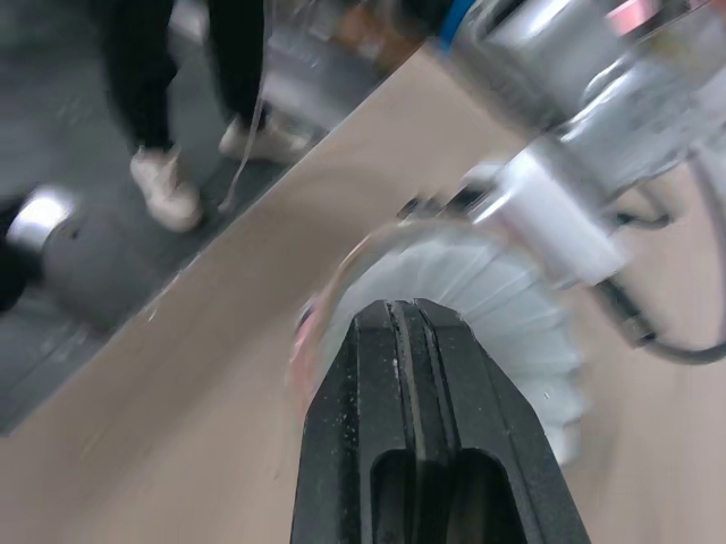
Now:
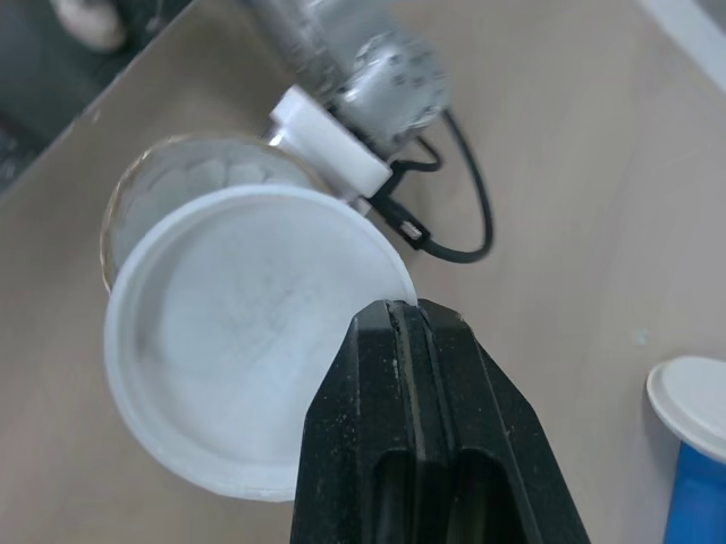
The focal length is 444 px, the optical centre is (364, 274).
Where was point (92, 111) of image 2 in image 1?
[115, 343]
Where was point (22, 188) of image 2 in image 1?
[21, 441]
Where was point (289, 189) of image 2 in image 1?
moved
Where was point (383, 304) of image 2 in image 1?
on the gripper
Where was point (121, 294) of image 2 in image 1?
moved
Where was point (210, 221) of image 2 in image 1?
moved
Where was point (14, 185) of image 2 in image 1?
[14, 437]
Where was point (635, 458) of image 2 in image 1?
out of view
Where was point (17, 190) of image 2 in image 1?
[16, 444]
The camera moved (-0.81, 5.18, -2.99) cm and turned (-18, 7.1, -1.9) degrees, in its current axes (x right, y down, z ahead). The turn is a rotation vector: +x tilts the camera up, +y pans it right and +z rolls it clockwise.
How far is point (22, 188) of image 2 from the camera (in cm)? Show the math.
Match in image 1: (21, 441)
Lens distortion: small
Corrected for the turn = (21, 441) rotated by (18, -7.1, 1.9) degrees = (-53, 291)
Shift in y = 291 - 188 = 103 px
Pixels from centre = 291 - 274 = 17 px
Depth = (focal length · move down - pixels from centre · move ahead) / shift = (444 · 5.18 - 17 · (-2.99)) / 103 = (2299.92 - (-50.83)) / 103 = 2350.75 / 103 = 22.8 cm
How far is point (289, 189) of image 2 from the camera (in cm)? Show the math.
Match in image 1: it moved, so can't triangulate
Estimated depth ≈ 9.7 cm
